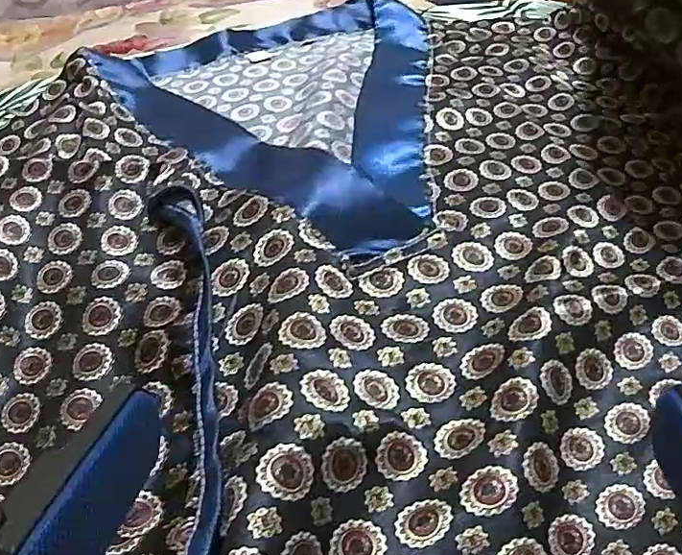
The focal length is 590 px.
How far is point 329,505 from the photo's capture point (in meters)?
0.153

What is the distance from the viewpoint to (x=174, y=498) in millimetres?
156

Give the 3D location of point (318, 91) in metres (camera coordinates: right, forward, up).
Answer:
(-0.014, 0.328, 0.106)

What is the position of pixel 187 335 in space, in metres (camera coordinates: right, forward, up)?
(-0.053, 0.198, -0.020)

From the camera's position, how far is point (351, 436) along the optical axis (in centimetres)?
16.5

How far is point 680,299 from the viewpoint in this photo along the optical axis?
0.211 m

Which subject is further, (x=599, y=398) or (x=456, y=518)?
(x=599, y=398)

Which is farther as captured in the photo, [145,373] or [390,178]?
[390,178]

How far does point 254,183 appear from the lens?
0.858ft

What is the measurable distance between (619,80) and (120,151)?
0.318m

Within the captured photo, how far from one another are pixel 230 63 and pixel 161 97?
6.3cm

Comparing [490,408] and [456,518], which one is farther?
[490,408]

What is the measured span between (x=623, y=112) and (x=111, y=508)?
0.347 meters

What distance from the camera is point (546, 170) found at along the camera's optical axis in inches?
11.00

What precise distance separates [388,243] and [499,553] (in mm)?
131

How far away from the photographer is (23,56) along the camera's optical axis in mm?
994

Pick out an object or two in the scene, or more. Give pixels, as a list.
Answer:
- blue ribbon tie [199, 351]

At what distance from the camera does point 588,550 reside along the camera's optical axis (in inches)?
5.59
